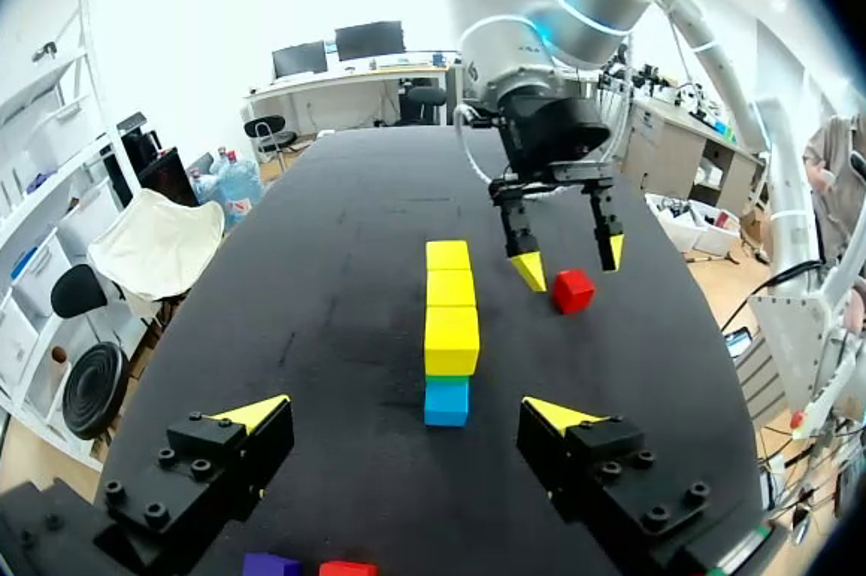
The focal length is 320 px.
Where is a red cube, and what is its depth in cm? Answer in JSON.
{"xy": [574, 288], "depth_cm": 26.6}
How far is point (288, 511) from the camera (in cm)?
17.8
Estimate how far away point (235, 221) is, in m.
1.894
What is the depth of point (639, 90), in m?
1.325
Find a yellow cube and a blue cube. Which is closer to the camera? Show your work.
Yellow cube: pixel (451, 346), depth ~ 17.1 cm
Blue cube: pixel (447, 396), depth ~ 20.8 cm
Depths: 17.1 < 20.8
Answer: yellow cube
